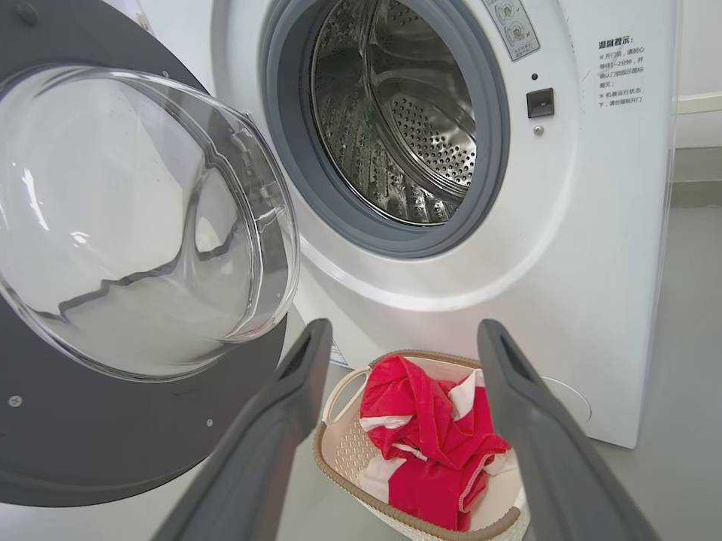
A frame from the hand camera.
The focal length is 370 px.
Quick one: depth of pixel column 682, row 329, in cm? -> Approximately 60.1 centimetres.
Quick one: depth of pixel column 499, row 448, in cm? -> Approximately 45.9 centimetres.
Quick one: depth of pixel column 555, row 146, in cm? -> Approximately 31.8 centimetres.
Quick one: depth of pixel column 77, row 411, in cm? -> Approximately 27.0 centimetres.
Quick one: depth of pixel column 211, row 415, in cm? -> Approximately 38.7 centimetres.
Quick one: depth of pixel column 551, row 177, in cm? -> Approximately 33.7 centimetres.
